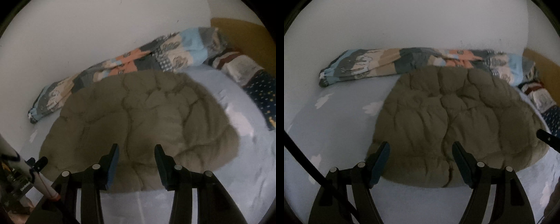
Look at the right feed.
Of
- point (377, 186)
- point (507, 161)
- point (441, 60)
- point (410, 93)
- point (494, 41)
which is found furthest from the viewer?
point (494, 41)

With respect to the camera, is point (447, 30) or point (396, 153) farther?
point (447, 30)

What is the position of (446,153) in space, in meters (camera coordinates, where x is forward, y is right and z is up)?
(0.156, 0.040, -0.061)

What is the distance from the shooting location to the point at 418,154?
0.537 ft

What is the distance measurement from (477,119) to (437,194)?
6.46 inches

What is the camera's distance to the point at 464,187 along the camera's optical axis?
164 mm

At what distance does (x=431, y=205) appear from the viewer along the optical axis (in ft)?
0.47

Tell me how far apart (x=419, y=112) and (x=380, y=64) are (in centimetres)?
45.6

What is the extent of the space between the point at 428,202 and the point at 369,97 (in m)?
0.40

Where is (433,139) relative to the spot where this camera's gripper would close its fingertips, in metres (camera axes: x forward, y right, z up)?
(0.040, 0.019, -0.004)

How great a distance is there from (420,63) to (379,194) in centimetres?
56.6

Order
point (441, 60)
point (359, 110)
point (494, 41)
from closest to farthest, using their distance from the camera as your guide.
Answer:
point (359, 110)
point (441, 60)
point (494, 41)

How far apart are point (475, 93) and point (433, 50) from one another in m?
0.46

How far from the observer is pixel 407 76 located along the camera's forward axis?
1.040ft

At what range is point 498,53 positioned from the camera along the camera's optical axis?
505 millimetres

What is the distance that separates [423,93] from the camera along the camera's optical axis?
256mm

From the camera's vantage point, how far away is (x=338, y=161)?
190 mm

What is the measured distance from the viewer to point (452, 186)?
0.14 meters

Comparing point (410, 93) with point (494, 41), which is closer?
point (410, 93)

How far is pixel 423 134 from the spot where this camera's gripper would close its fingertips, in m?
0.05

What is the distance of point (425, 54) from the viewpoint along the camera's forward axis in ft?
1.63

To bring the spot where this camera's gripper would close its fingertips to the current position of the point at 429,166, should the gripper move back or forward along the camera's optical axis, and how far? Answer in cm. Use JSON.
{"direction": "forward", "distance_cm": 2.3}

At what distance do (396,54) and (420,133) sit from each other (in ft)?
1.62

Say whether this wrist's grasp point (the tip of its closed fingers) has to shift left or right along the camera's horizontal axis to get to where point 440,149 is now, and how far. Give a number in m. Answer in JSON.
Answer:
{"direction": "right", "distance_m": 0.030}

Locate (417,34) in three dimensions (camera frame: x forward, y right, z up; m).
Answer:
(0.754, -0.037, 0.720)

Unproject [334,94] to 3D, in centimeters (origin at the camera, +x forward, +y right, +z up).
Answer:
(42.3, -46.7, 10.9)
